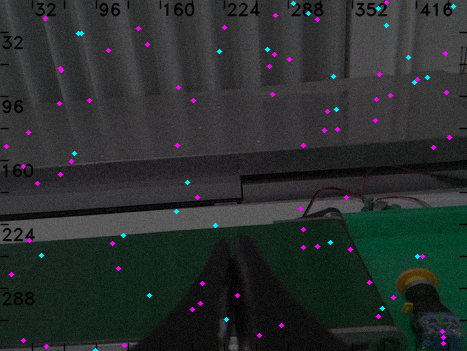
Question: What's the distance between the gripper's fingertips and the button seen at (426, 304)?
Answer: 288 millimeters

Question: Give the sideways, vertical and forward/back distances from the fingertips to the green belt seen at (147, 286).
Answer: left 80 millimeters, down 143 millimeters, forward 167 millimeters

